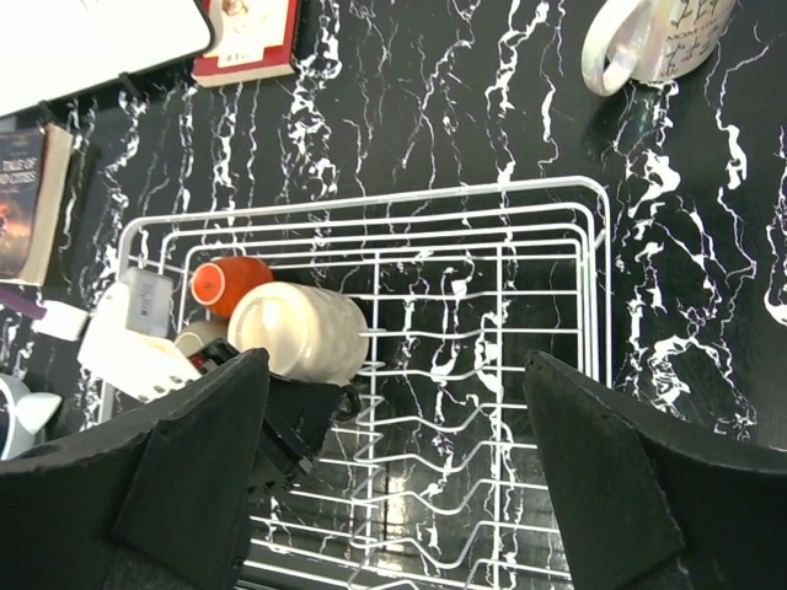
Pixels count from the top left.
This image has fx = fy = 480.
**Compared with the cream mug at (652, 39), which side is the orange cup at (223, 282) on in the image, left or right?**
Left

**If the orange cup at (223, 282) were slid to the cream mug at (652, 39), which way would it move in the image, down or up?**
Up

